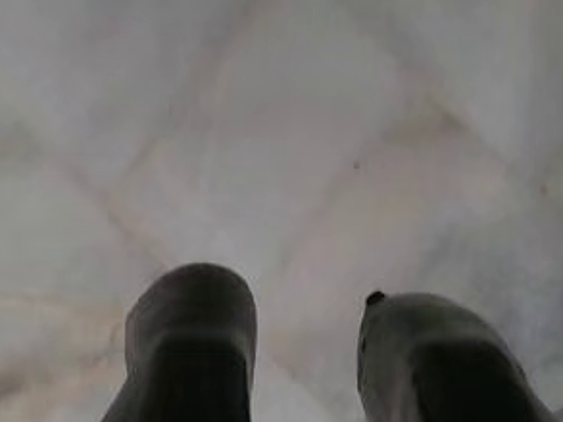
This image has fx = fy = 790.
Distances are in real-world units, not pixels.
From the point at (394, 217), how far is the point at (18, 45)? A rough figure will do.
~344 millimeters
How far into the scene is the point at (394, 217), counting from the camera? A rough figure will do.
Estimated at 633 millimeters.
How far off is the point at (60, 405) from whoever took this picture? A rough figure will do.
Depth: 616 millimeters.
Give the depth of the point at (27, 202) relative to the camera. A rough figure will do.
The camera is 634 millimeters from the point at (27, 202).
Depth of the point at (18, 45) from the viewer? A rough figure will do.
It's 651 millimeters away.
